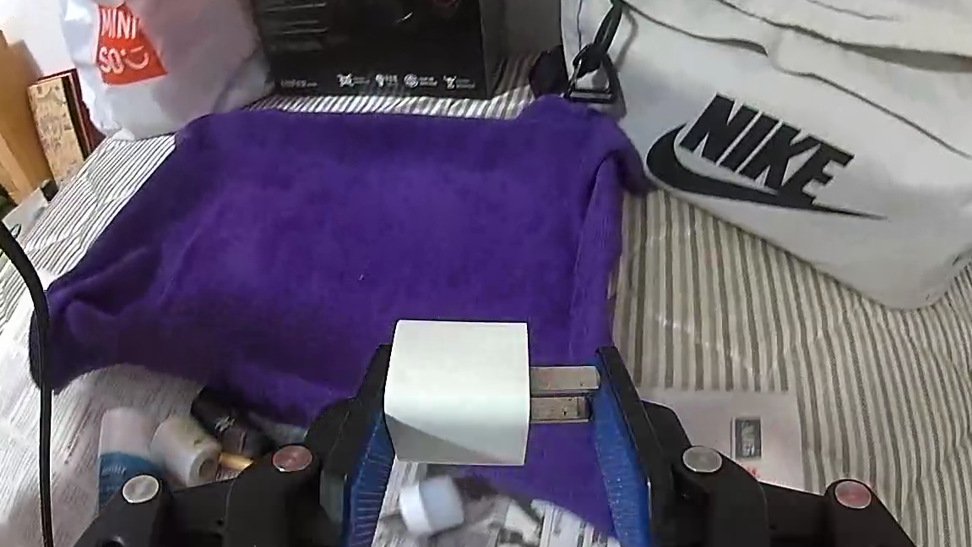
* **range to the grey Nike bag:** 22 cm
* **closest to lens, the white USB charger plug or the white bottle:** the white USB charger plug
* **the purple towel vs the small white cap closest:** the small white cap
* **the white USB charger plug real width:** 3 cm
